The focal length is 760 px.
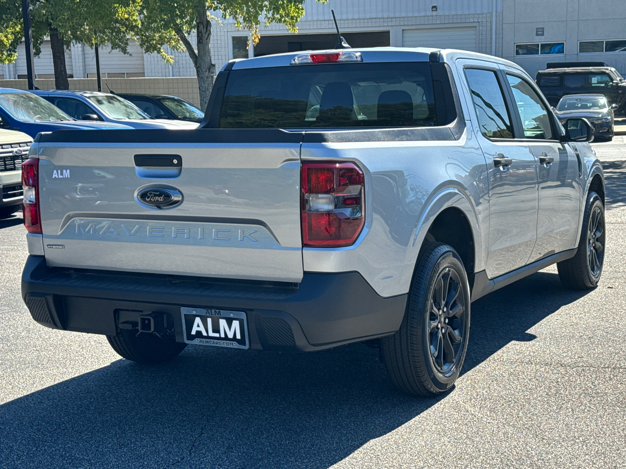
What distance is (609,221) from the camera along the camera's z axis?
32.6ft

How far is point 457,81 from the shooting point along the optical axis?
4.51 m

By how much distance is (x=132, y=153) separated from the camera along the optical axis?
3545 millimetres

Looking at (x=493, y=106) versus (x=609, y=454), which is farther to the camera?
(x=493, y=106)

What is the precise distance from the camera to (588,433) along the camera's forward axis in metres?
3.51

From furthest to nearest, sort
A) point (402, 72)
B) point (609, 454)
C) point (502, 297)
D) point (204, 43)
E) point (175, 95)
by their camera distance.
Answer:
point (175, 95)
point (204, 43)
point (502, 297)
point (402, 72)
point (609, 454)

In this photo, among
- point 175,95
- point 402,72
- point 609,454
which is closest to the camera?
point 609,454

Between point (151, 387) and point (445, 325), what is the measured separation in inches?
65.5

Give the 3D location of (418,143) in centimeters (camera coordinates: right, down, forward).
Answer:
(53, -45, 379)

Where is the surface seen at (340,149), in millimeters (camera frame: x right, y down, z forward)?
(119, -359, 3232)

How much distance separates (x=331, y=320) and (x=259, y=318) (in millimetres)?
312

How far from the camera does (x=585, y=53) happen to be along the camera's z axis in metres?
35.0

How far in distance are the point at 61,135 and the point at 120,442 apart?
1506 millimetres

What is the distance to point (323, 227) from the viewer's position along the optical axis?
3.24 metres

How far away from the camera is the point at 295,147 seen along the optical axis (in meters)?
3.22

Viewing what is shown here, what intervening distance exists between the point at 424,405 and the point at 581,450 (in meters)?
0.84

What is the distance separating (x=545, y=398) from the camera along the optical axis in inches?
155

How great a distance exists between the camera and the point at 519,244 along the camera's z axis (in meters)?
4.97

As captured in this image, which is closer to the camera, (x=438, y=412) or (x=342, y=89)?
(x=438, y=412)

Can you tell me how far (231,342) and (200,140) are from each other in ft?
3.01

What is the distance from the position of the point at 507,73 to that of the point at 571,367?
2.08 meters

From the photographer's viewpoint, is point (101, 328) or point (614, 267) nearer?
point (101, 328)

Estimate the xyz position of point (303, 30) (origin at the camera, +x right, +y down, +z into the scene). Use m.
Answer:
(-0.44, -9.36, 34.94)
